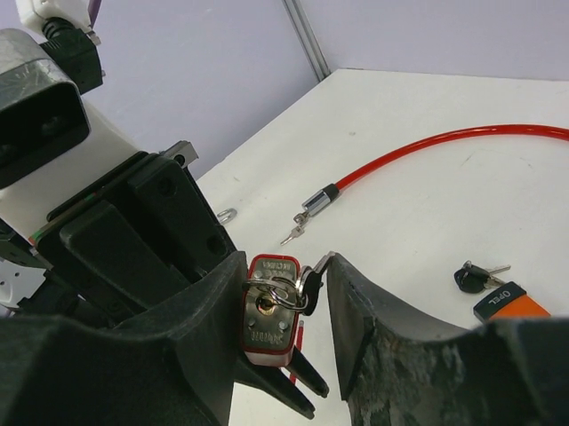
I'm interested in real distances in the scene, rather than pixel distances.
Q1. Give me the direct distance from point <396, 186> to point <348, 251>. Roughly is fine.
A1. 13 cm

Q2. I'd like the distance from the camera to point <404, 35>. Roughly is fine.
A2. 67 cm

Q3. Say the depth of point <82, 82>. Roughly is fine.
A3. 13 cm

Q4. For this photo, is point <396, 186> or point <212, 51> closer to the camera?
A4. point <396, 186>

